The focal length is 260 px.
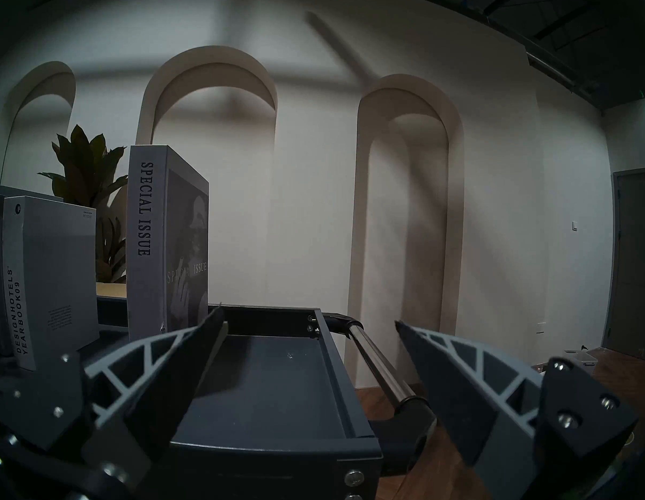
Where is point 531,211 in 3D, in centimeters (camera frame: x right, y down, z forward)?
(163.0, -30.4, 187.4)

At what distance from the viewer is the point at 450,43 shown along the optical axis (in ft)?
5.698

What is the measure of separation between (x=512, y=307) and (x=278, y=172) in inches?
76.19

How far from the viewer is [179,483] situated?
130 millimetres

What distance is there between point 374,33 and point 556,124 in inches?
85.68

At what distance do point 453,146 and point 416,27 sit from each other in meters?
0.929

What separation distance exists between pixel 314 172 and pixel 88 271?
1.317 meters

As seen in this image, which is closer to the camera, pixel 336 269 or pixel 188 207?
pixel 188 207

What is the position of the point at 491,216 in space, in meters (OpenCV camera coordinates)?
(1.209, -0.240, 1.788)

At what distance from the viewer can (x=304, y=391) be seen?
11.90 inches

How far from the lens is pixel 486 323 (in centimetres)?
178.6

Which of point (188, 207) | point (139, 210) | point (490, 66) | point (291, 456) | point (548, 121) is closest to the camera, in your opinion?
point (291, 456)

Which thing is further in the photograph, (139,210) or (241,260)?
(241,260)

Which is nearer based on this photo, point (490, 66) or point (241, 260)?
point (241, 260)

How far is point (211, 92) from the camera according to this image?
158.1 centimetres

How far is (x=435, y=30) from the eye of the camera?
1710 mm

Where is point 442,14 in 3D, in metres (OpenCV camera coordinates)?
(0.962, -1.867, 1.728)

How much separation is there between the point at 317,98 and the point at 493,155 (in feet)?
4.349

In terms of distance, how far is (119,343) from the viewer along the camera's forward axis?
0.375 m

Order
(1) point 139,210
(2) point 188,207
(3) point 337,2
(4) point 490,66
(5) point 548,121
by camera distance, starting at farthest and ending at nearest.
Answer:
(5) point 548,121 > (4) point 490,66 > (3) point 337,2 > (2) point 188,207 > (1) point 139,210

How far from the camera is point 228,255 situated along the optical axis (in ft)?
5.319

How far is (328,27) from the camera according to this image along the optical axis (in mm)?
1543

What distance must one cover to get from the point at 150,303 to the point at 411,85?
2.114 meters
